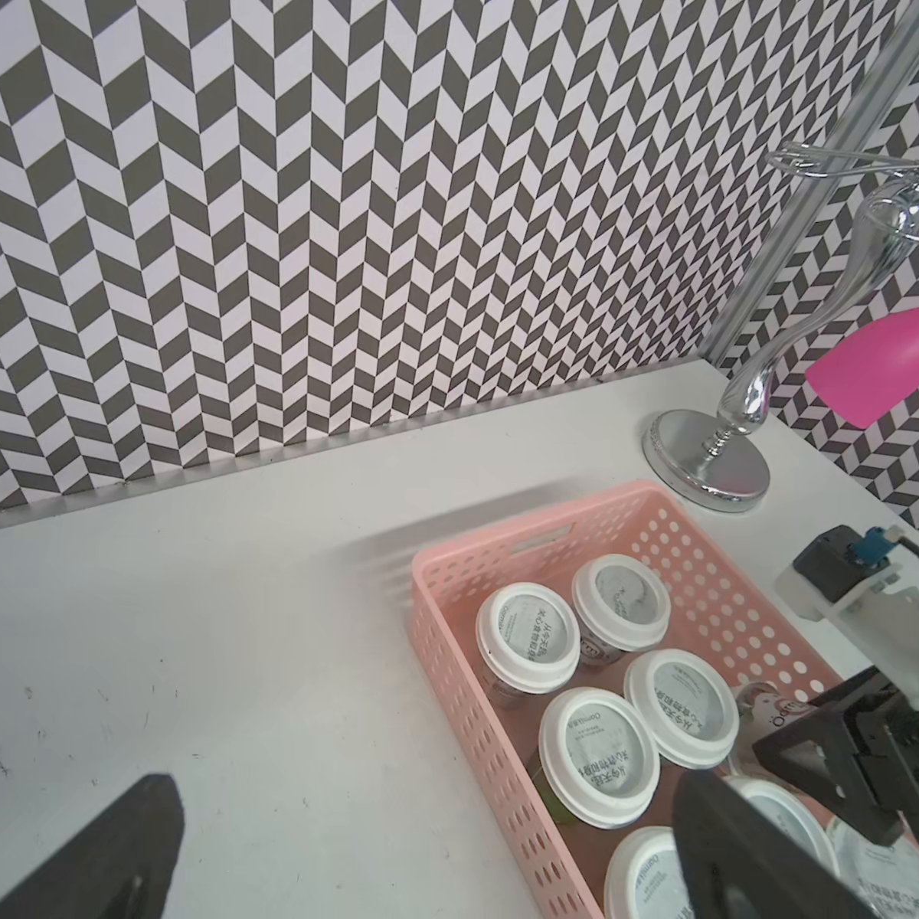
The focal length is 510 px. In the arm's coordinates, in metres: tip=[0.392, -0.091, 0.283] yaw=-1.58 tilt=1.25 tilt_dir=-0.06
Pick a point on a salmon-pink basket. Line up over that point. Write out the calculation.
Salmon-pink basket: at (449, 636)
Going straight down, the gripper lands: below the picture
Offset right in the picture ≈ 0.061 m
Offset up in the picture ≈ 0.139 m
Picture right, in the arm's axes = (cos(yaw), sin(yaw)) = (cos(-1.58), sin(-1.58)) = (-0.009, -1.000)
Picture up, in the arm's axes = (-sin(yaw), cos(yaw)) = (1.000, -0.009)
Move = offset right * picture right + offset up * picture up = 0.061 * (-0.009, -1.000) + 0.139 * (1.000, -0.009) = (0.138, -0.062) m
Target = tip + move = (0.392, -0.091) + (0.138, -0.062) = (0.530, -0.153) m
Length of the move = sqrt(0.138^2 + (-0.062)^2) = 0.151 m
Lined up before moving (within 0.02 m)? 0.151 >= 0.02, so no
